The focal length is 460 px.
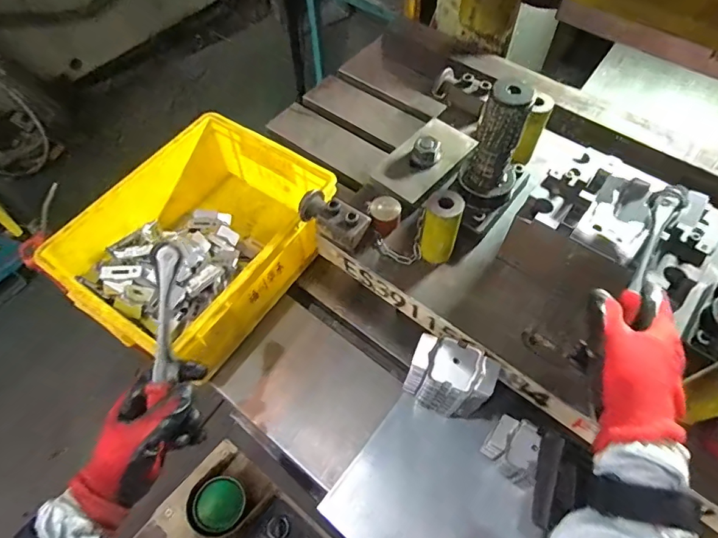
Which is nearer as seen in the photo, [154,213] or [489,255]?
[489,255]

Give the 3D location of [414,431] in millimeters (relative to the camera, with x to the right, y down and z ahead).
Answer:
(72, 211, 590)

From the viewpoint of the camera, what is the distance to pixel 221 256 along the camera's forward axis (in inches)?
26.34

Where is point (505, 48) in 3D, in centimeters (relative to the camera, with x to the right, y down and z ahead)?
(29.7, -44.6, 92.1)

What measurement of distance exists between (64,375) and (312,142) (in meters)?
1.456

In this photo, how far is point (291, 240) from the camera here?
2.072ft

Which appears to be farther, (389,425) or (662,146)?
(662,146)

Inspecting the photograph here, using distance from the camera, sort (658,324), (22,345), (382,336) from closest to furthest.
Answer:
(658,324) < (382,336) < (22,345)

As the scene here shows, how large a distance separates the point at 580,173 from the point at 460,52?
1.876 feet

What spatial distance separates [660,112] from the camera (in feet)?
3.467

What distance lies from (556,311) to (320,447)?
1.121 feet

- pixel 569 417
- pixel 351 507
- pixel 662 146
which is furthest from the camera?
pixel 662 146

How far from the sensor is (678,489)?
29.6cm

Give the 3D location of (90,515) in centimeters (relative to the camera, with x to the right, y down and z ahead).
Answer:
(-22.4, 20.6, 38.1)

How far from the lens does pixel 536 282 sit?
516 millimetres

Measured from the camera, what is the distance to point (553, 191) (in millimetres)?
505

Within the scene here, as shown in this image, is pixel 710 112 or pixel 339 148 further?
pixel 710 112

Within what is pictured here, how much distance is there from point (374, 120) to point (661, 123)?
27.43 inches

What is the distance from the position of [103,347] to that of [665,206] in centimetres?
187.0

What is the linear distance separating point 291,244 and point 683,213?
1.489 feet

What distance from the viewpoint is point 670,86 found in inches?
40.58

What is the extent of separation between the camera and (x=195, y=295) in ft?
2.026

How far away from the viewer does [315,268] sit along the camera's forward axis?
28.50 inches
